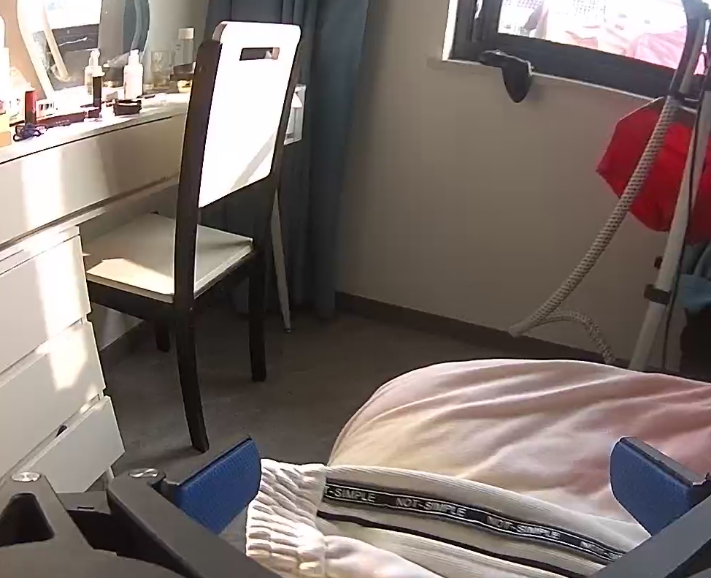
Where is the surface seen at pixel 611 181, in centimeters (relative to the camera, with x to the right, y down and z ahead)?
(55.9, -24.4, 109.4)

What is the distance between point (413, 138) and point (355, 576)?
4.715 feet

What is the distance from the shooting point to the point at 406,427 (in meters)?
0.42

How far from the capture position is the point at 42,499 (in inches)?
3.32

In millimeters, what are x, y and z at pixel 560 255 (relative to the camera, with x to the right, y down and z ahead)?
(583, -99, 1480)

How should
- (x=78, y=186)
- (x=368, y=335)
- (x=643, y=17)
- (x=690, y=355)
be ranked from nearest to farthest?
(x=78, y=186), (x=690, y=355), (x=643, y=17), (x=368, y=335)

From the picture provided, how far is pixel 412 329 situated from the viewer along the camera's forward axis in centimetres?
175.8

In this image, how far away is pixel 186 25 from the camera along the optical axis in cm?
145.5

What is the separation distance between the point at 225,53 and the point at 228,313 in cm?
105.4

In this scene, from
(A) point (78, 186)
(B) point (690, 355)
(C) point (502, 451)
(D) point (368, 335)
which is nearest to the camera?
(C) point (502, 451)

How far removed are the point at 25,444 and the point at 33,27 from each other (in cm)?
83.4

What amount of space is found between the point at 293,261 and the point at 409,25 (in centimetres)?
80.7

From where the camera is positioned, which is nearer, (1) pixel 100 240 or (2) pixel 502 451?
(2) pixel 502 451

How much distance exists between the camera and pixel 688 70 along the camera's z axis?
778mm

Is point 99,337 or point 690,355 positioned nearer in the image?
point 690,355

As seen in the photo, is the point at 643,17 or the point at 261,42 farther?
the point at 643,17

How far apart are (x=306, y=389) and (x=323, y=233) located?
20.03 inches

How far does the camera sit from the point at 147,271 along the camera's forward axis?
45.49 inches

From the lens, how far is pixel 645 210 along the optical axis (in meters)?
1.04

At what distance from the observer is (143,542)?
81mm

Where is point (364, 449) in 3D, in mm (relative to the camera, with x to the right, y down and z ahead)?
(5, 126, 419)

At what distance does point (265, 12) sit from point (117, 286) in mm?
896

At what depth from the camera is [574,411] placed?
406mm
